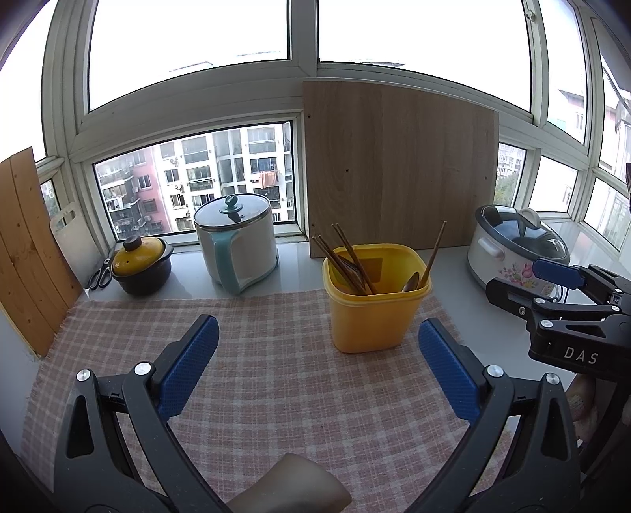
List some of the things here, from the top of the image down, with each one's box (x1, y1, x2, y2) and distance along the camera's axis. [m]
- brown wooden board: [303, 81, 498, 249], 0.507 m
- white slow cooker: [194, 193, 278, 295], 0.415 m
- white slow cooker: [467, 205, 570, 296], 0.366 m
- wooden chopstick: [312, 236, 366, 295], 0.347 m
- yellow plastic bin: [323, 244, 432, 353], 0.304 m
- metal spoon: [401, 271, 420, 292], 0.339 m
- checkered tablecloth: [22, 290, 467, 513], 0.316 m

